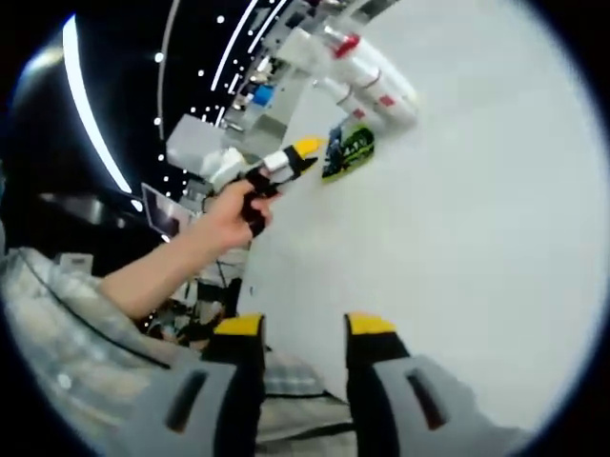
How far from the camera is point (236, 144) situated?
356.4 centimetres

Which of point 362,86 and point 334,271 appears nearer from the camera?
point 362,86

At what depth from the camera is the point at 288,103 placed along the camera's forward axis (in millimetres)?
2399

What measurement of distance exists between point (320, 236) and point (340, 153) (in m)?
0.151

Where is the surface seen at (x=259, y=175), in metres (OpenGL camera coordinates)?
(-0.065, 0.073, -0.273)

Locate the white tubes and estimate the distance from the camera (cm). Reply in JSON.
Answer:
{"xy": [376, 81], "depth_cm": 16.0}

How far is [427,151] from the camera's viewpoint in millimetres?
180

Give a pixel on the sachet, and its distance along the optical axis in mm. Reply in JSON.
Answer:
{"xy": [349, 150], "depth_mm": 311}

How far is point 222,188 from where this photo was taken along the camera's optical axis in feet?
0.905

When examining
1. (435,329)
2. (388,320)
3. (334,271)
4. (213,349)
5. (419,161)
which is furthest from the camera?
(334,271)

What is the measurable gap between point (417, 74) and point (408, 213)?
0.801 feet

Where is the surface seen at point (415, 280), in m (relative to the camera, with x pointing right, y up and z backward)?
(0.099, -0.048, -0.156)

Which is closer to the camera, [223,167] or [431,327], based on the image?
[431,327]

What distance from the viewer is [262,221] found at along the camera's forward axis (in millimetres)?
296

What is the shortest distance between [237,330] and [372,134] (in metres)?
0.300

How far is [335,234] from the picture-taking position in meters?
0.279

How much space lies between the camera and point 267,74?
4438 mm

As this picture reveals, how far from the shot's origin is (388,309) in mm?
168

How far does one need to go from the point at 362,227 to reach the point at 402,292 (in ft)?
0.326
